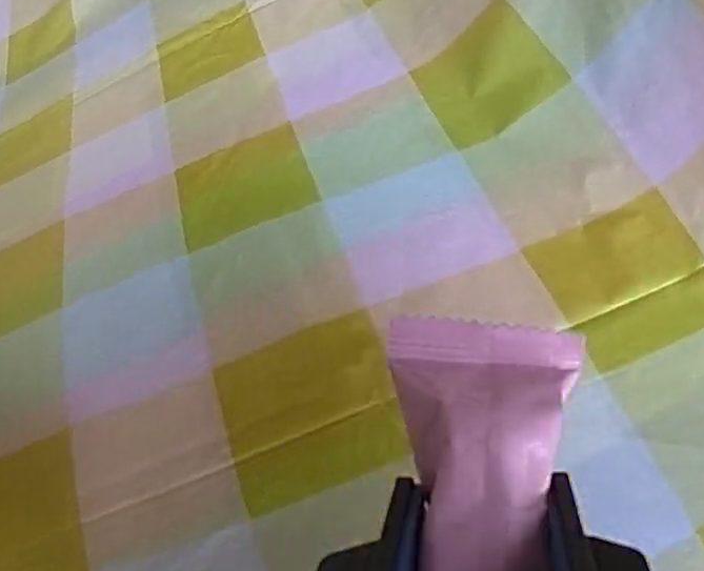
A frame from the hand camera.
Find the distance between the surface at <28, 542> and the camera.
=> 18.7 centimeters or so.
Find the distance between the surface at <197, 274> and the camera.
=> 24.3 centimeters or so.
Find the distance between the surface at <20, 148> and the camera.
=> 33.3 centimeters or so.
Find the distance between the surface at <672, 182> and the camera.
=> 21.0 centimeters or so.
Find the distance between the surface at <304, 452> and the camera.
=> 18.9 centimeters or so.
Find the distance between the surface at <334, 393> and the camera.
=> 19.9 centimeters or so.
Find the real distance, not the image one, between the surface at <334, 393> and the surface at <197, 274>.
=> I'd say 7.9 centimeters.
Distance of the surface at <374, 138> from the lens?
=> It's 26.8 centimeters away.
